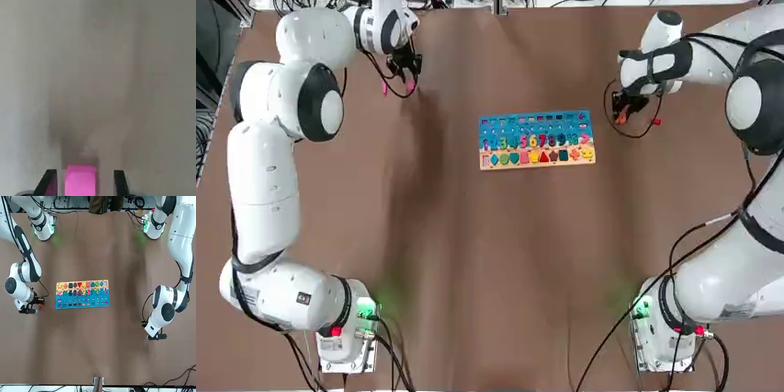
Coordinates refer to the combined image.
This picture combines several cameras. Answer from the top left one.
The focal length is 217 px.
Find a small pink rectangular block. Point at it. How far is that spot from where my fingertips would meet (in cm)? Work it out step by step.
Where the fingertips would meet: pixel (85, 180), depth ≈ 15.6 cm
Small pink rectangular block: pixel (79, 188), depth ≈ 16.6 cm
Ahead = object depth − fingertip depth = 16.6 − 15.6 = 1.0 cm
Right of the fingertips ≈ -0.5 cm
Down from the fingertips ≈ 0.9 cm
Distance = √(ahead² + right² + down²) = √(1.0² + (-0.5)² + 0.9²) = 1.4 cm
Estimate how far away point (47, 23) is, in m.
0.157
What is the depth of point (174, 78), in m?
0.159
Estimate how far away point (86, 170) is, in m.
0.167
